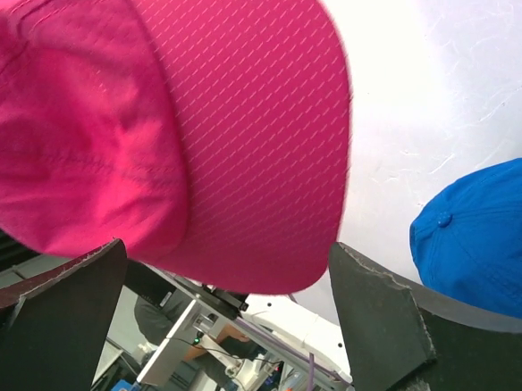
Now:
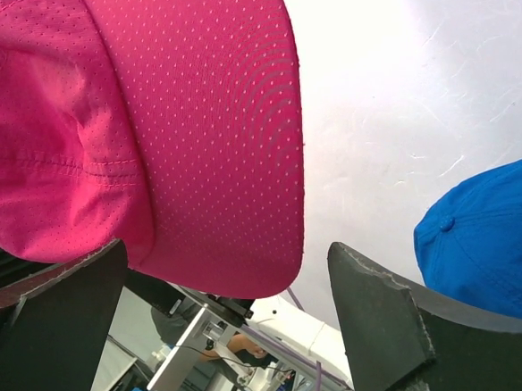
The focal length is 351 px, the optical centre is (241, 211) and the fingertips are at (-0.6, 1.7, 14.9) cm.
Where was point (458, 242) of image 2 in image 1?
[456, 238]
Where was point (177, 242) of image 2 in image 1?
[205, 243]
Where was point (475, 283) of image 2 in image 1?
[471, 278]
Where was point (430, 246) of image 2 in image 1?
[427, 241]
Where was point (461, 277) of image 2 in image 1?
[458, 271]
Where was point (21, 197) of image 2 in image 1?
[45, 193]
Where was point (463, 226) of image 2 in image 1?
[460, 222]
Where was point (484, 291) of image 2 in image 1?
[480, 286]
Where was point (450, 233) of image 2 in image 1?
[448, 229]
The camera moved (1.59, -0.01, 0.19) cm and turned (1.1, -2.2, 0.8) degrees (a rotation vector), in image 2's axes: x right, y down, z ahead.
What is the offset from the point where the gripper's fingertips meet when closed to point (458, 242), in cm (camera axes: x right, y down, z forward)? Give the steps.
Match in image 1: (456, 238)
Lens distortion: small
Corrected for the turn = (456, 238) rotated by (-1.1, 2.2, -0.8) degrees = (476, 242)
Shift in x = 476 - 458 = 18 px
Pixels from centre = 476 - 241 = 235 px
Depth = (focal length * move right - pixels from centre * move ahead) / shift = (351 * 1.59 - 235 * 0.19) / 18 = (558.09 - 44.65) / 18 = 513.44 / 18 = 28.5 cm
Right of the camera ~ 17.9 cm
Down from the camera ~ 2.5 cm
Offset = (right, down, depth) - fingertips = (17.9, 2.5, 28.5) - (-0.6, 1.7, 14.9) = (18.5, 0.8, 13.6) cm
Between the fingers? no
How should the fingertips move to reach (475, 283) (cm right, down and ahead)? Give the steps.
Match in image 1: (471, 278)
Lens distortion: small
Corrected for the turn = (471, 278) rotated by (-1.1, 2.2, -0.8) degrees = (493, 283)
Shift in x = 493 - 475 = 18 px
Pixels from centre = 493 - 241 = 252 px
Depth = (focal length * move right - pixels from centre * move ahead) / shift = (351 * 1.59 - 252 * 0.19) / 18 = (558.09 - 47.88) / 18 = 510.21 / 18 = 28.3 cm
Right of the camera ~ 19.1 cm
Down from the camera ~ 5.9 cm
Offset = (right, down, depth) - fingertips = (19.1, 5.9, 28.3) - (-0.6, 1.7, 14.9) = (19.7, 4.2, 13.4) cm
Between the fingers? no
